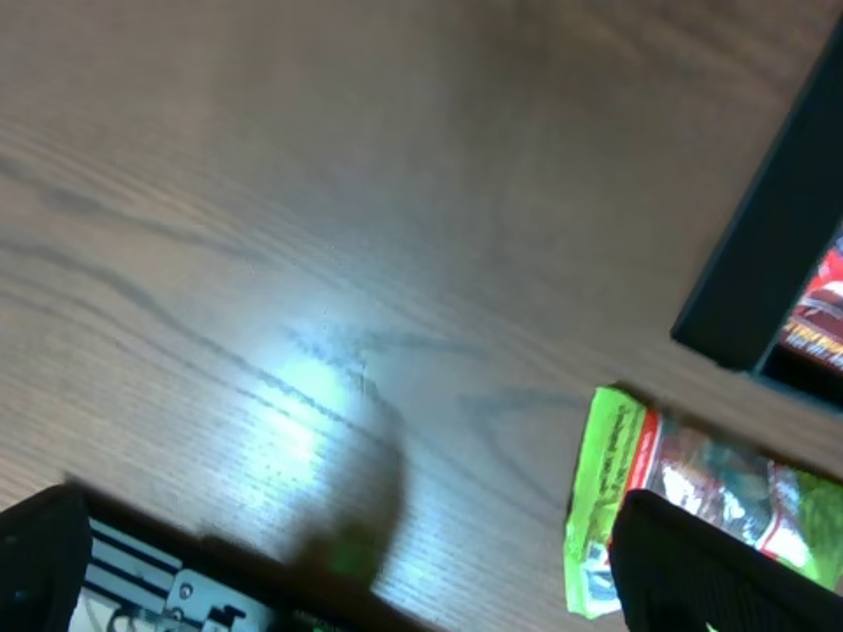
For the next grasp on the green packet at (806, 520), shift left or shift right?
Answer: My answer: right.
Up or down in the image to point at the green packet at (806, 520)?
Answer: Go down.
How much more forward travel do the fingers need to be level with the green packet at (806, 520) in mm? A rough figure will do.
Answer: 153 mm ahead.
